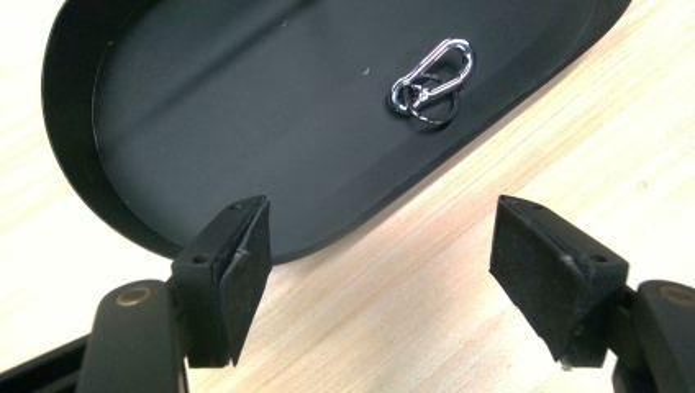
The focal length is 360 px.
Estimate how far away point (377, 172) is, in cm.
17.9
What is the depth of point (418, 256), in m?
0.177
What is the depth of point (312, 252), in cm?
16.7
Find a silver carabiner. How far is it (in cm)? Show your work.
Pixel: (453, 45)
Opposite edges: (395, 112), (470, 46)
Size in pixels = √((470 − 395)² + (112 − 46)²) = 100 px
Physical size ≈ 5.1 cm
Distance from the camera = focal length × physical size ÷ size in pixels = 360 × 5.1 ÷ 100 = 18.4 cm
